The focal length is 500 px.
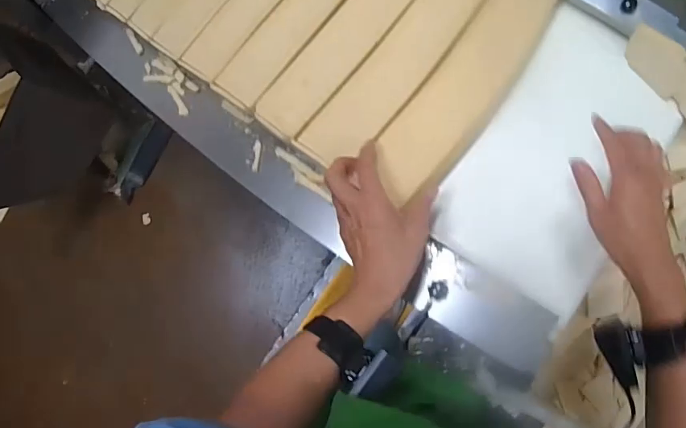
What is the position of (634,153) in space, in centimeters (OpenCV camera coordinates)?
(27.2, -5.9, 40.7)

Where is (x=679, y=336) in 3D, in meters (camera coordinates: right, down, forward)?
(0.278, 0.109, 0.341)

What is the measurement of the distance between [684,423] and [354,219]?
37.8 cm

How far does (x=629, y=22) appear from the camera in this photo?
22.47 inches

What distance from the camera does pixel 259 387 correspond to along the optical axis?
411 millimetres

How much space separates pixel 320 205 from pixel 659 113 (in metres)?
0.461

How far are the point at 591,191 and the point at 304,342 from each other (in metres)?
0.301

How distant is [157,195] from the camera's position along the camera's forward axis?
68.19 inches

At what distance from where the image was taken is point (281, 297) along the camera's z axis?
5.342ft

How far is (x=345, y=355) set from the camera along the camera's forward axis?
0.460 metres

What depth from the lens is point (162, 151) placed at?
1.748 m

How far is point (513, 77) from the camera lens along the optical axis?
0.574 metres

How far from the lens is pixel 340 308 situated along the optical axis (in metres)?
0.481

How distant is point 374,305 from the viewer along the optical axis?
477 mm

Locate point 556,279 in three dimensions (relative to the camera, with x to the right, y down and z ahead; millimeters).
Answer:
(251, 79, 546)
